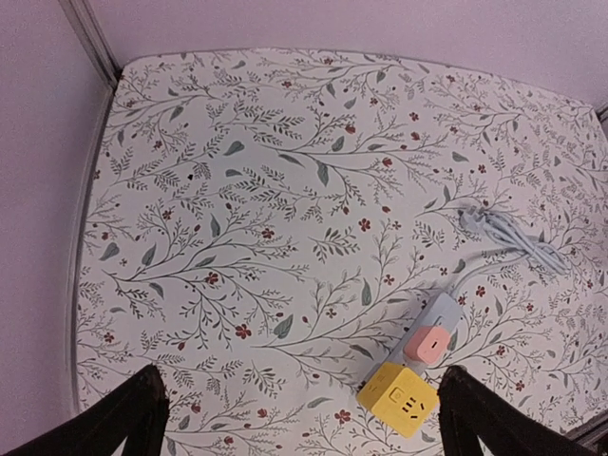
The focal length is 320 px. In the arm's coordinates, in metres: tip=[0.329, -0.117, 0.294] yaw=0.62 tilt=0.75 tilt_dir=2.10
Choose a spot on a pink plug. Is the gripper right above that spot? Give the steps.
Pink plug: pixel (427, 346)
Going straight down, the gripper lands at: (279, 342)
Error right in the image ≈ 0.157 m
Error up in the image ≈ -0.006 m
Image right, in the arm's axes = (cos(yaw), sin(yaw)) = (cos(0.62), sin(0.62)) = (0.814, 0.581)
Image up, in the arm's axes = (-sin(yaw), cos(yaw)) = (-0.581, 0.814)
Move = error right × image right + error up × image up = 0.157 × (0.814, 0.581) + (-0.006) × (-0.581, 0.814) = (0.131, 0.086) m
New position = tip + move = (0.329, -0.117) + (0.131, 0.086) = (0.460, -0.031) m
Distance to move = √(0.131² + 0.086²) = 0.157 m
Lined up (within 0.02 m)? 0.157 ≥ 0.02, so no
